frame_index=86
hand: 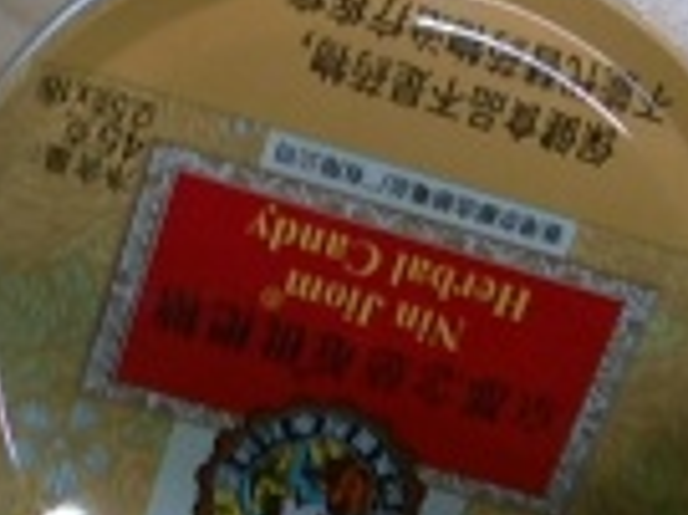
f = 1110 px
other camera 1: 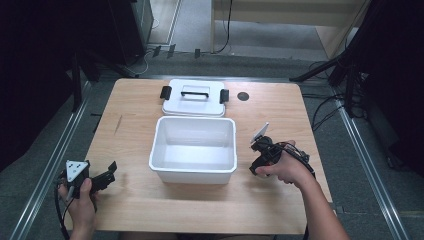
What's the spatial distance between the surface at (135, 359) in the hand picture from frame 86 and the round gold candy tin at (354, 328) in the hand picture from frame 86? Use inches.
I get 0.7 inches.
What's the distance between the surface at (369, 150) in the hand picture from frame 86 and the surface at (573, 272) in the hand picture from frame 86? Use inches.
About 0.7 inches, straight-line.
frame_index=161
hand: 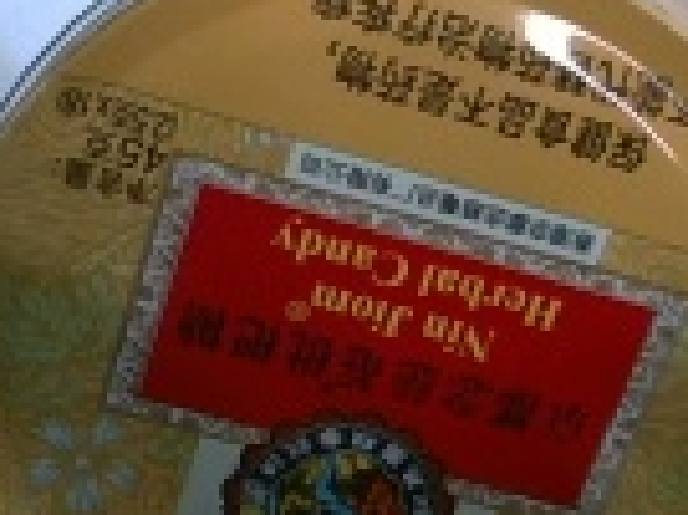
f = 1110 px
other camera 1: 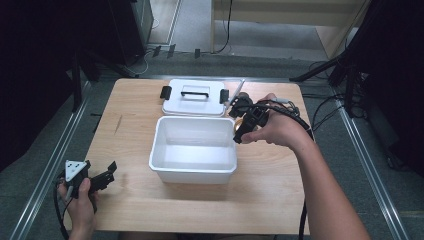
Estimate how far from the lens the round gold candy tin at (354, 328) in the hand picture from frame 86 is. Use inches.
3.4 inches, roughly.
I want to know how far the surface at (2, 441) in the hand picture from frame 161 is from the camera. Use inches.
That's 3.3 inches.
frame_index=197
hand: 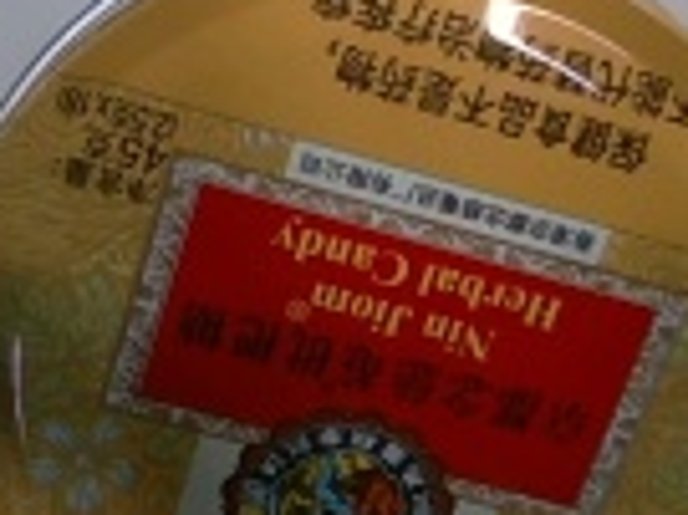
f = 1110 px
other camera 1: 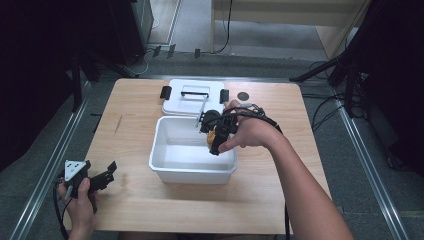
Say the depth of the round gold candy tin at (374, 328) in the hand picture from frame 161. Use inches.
Looks like 3.3 inches.
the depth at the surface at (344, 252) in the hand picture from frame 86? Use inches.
About 3.3 inches.
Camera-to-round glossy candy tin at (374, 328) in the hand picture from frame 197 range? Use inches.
About 3.3 inches from the camera.
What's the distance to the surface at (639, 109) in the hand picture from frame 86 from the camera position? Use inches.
Roughly 3.1 inches.
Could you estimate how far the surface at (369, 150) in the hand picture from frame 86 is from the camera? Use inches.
Roughly 3.2 inches from the viewpoint.
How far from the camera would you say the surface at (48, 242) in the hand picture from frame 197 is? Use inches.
Estimated at 3.2 inches.
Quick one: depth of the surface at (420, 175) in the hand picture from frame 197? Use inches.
The depth is 3.2 inches.
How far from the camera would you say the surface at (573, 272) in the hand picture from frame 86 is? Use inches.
The camera is 3.4 inches from the surface at (573, 272) in the hand picture from frame 86.
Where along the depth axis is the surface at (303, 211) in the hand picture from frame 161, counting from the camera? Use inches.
I'd estimate 3.2 inches.
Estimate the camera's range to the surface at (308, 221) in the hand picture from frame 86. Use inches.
Looks like 3.1 inches.
